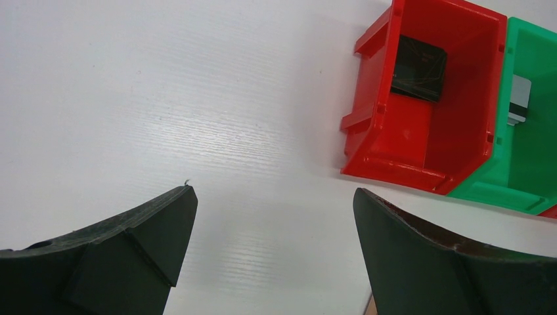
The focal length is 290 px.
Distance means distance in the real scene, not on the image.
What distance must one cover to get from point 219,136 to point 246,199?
0.226ft

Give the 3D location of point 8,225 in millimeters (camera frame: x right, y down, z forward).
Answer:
(-238, 56, 245)

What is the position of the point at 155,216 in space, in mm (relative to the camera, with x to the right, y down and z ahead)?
(-46, 20, 104)

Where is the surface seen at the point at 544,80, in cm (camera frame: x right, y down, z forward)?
(31.3, -9.6, 33.6)

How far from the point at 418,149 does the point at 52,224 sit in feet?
1.236

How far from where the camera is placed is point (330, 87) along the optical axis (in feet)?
1.022

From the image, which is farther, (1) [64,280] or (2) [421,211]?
(2) [421,211]

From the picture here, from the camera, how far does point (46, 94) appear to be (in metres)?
0.257

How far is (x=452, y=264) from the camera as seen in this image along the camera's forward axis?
6.1cm

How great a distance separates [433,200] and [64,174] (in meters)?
0.382

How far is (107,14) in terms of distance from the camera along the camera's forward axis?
0.270 metres

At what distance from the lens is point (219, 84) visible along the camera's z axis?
28.8 cm

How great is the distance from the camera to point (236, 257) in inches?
11.12

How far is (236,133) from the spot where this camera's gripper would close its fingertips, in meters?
0.152

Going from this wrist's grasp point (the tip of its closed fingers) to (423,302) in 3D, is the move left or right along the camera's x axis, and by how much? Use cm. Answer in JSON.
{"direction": "right", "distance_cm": 4.2}

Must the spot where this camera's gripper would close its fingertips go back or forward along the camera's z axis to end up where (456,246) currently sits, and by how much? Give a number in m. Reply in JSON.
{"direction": "back", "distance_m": 0.077}

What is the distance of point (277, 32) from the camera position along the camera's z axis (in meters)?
0.303

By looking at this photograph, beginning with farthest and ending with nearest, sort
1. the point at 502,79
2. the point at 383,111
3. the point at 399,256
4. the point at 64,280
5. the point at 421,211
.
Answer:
the point at 421,211
the point at 502,79
the point at 383,111
the point at 399,256
the point at 64,280

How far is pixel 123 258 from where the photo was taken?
83 mm

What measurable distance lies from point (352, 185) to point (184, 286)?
0.198m

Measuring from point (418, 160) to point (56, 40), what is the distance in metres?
0.388

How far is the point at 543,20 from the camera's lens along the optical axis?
0.378 meters

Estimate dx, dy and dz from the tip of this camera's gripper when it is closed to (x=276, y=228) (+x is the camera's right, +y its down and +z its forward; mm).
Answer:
(-1, 53, 142)

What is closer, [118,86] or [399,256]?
[399,256]

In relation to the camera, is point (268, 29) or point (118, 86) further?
point (268, 29)

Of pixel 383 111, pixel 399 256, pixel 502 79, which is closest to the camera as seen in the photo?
pixel 399 256

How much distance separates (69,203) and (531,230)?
52.0 centimetres
